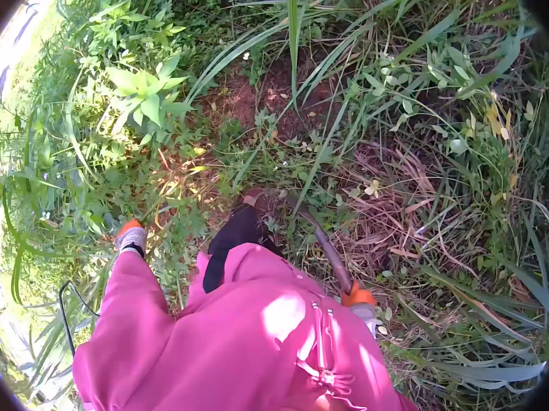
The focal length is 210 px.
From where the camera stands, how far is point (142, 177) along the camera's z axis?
0.763 meters

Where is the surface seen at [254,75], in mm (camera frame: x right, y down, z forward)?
(-91, -600, 837)

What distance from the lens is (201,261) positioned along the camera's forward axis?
0.400 meters

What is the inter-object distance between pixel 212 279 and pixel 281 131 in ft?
3.211

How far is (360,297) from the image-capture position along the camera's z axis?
508 millimetres

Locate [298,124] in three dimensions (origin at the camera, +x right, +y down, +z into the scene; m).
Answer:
(0.131, -0.450, 1.103)

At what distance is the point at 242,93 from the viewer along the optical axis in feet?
3.404

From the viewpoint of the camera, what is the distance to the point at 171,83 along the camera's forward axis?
1.028ft

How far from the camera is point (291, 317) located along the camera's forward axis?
0.207 meters

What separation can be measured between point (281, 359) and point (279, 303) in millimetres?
70

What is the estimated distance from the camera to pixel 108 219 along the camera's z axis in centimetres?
77.7

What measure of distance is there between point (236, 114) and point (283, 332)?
3.613ft

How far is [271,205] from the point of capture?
3.796 feet

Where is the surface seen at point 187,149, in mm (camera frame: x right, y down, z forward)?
(-317, -205, 704)

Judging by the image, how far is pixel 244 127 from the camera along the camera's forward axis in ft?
3.603

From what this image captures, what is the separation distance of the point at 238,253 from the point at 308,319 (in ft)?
0.830
